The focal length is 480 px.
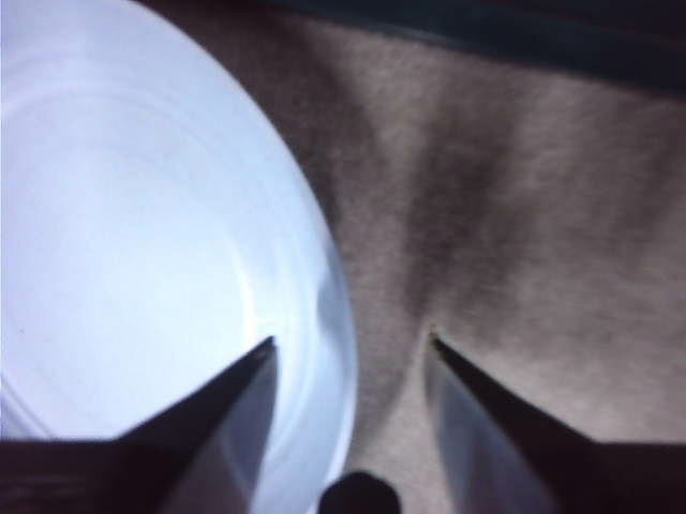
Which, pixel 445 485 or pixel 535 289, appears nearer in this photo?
pixel 535 289

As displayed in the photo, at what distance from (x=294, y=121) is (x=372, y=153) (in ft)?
0.08

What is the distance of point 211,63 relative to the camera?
14.0 centimetres

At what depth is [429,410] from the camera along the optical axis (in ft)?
0.41

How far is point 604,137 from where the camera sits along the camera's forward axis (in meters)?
0.12

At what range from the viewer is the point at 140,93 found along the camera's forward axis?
149 millimetres

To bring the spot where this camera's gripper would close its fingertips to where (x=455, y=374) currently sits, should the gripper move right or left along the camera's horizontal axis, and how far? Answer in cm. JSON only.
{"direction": "right", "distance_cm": 2.2}

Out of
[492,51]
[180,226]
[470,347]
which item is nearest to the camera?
[492,51]

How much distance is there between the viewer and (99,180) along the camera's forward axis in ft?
0.54

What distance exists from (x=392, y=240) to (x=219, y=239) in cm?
5.7

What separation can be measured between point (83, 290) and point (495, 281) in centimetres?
14.7

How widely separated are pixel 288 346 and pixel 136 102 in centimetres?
9.0

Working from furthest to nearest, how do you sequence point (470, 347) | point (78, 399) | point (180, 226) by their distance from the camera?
point (78, 399) → point (180, 226) → point (470, 347)

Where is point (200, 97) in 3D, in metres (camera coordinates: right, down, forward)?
(-0.044, -0.047, 0.143)

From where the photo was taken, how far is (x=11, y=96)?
0.16 m

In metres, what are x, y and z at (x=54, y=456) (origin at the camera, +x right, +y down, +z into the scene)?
(-0.034, 0.023, 0.056)

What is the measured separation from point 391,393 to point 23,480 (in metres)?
0.11

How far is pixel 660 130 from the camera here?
0.11 metres

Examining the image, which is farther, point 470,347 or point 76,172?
point 76,172

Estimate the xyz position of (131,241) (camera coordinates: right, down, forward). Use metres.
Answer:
(-0.076, -0.005, 0.167)

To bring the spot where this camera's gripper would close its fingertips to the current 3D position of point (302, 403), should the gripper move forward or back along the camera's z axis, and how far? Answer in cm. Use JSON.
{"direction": "forward", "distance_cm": 3.4}

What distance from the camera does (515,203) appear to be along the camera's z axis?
0.413ft

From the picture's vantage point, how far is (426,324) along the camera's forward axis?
141mm

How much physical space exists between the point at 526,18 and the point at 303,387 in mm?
121

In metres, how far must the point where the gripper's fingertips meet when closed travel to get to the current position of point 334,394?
0.03

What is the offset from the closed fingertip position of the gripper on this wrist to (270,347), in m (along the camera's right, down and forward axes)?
(-0.021, -0.007, -0.004)

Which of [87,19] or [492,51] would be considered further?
[87,19]
